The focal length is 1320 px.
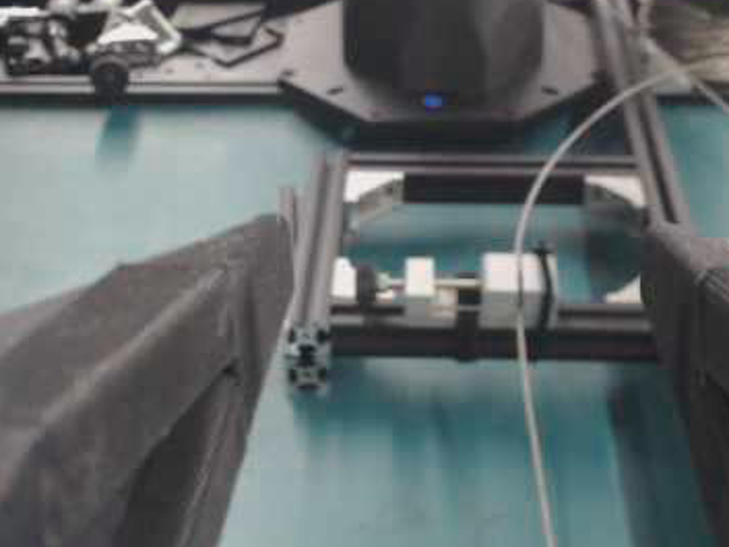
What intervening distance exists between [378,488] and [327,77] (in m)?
0.333

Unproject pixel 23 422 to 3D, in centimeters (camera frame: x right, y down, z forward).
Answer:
(-2.6, 1.1, 10.2)

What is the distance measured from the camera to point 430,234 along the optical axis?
68.4 cm

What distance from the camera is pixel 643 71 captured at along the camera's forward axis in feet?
2.665

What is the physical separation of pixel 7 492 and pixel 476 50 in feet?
2.219

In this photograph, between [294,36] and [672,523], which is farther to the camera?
[294,36]

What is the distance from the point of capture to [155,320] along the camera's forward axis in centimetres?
12.8

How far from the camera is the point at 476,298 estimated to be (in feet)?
1.885

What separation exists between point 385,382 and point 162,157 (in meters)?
0.241

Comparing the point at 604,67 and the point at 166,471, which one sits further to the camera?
the point at 604,67

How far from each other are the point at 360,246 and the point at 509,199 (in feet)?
0.280

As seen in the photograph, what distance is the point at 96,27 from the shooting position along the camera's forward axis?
34.70 inches

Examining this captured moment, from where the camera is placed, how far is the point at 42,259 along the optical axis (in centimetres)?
67.8

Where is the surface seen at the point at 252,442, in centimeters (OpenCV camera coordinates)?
(-4.7, 7.1, 56.0)

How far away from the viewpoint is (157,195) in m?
0.726

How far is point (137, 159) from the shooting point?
2.488 ft

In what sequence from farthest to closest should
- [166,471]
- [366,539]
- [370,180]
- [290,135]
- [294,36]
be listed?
[294,36], [290,135], [370,180], [366,539], [166,471]

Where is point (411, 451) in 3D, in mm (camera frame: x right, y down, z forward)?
(20, 74, 553)

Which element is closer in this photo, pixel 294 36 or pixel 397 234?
pixel 397 234

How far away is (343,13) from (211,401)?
0.663 metres

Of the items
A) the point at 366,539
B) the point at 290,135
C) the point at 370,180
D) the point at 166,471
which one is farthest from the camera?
the point at 290,135

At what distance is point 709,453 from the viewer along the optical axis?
0.458 feet

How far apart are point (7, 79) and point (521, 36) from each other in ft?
1.078
